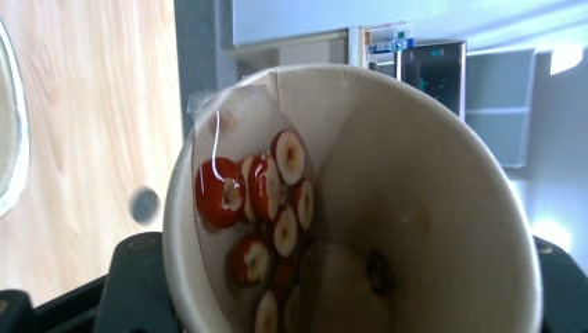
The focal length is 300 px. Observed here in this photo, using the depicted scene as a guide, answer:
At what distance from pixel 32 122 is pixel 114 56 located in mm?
127

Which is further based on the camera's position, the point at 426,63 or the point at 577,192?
the point at 577,192

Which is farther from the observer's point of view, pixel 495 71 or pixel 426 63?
pixel 495 71

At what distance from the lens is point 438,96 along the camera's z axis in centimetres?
160.4

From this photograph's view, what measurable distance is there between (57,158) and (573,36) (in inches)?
85.90

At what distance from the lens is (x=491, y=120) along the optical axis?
5.950ft

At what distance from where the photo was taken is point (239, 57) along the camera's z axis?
66.32 inches

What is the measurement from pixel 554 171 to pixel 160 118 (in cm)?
227.9

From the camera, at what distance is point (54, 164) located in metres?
0.31

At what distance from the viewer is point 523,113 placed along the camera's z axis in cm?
174.8

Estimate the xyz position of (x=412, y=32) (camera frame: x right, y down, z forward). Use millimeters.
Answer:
(554, -622, 1382)

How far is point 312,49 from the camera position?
1438 millimetres

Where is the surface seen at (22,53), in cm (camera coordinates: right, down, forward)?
(-25.4, -10.7, 28.2)

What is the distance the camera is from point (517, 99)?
1.74m

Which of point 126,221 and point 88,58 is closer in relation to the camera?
point 88,58

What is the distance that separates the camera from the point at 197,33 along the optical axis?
4.574 feet

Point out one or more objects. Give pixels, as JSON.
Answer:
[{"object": "cup", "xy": [416, 208]}]

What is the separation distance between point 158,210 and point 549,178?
2278mm
